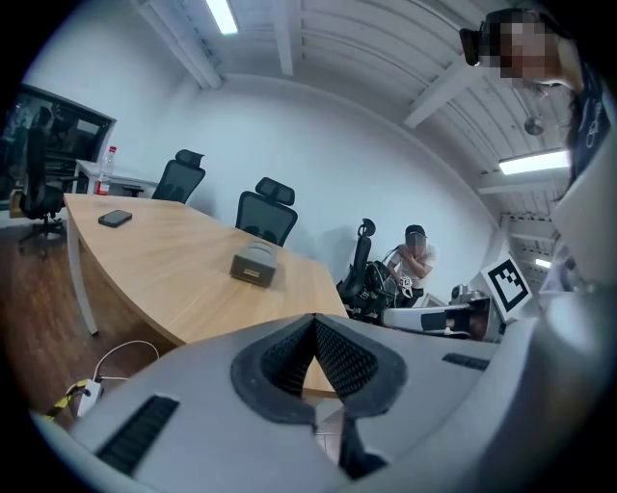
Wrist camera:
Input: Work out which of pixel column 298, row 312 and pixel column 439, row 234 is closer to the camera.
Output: pixel column 298, row 312
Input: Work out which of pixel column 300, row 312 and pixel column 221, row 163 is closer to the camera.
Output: pixel column 300, row 312
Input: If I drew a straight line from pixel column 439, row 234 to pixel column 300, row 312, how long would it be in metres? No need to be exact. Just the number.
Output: 2.4
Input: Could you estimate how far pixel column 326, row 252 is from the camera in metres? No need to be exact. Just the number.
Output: 1.7
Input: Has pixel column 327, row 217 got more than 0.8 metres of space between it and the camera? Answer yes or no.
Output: yes
